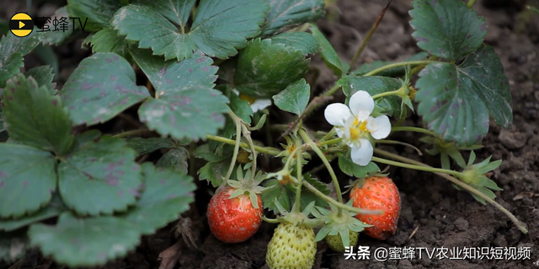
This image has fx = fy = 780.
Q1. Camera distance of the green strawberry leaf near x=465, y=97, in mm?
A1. 310

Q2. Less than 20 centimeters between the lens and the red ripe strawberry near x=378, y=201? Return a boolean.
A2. False

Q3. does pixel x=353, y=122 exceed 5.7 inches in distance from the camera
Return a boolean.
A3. True

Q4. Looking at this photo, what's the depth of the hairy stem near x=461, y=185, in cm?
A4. 32.9

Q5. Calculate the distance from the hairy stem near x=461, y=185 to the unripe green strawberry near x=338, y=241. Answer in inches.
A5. 2.3

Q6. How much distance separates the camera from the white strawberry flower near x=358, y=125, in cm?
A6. 30.0

